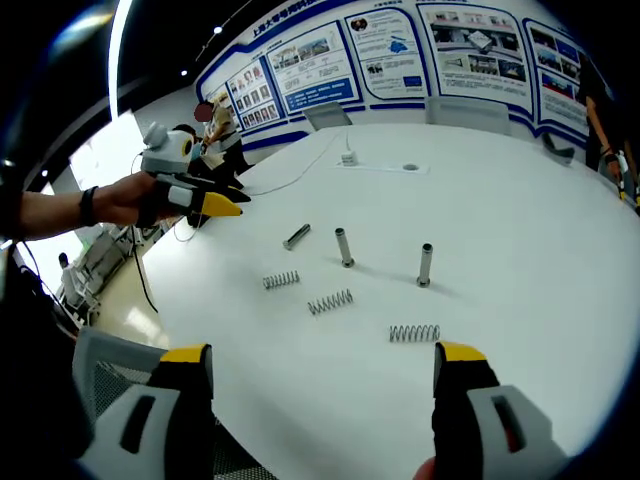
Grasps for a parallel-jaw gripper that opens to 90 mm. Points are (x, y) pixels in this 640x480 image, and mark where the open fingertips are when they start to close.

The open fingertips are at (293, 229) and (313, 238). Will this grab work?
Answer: Yes

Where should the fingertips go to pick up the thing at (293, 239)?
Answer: [[279, 253], [315, 223]]

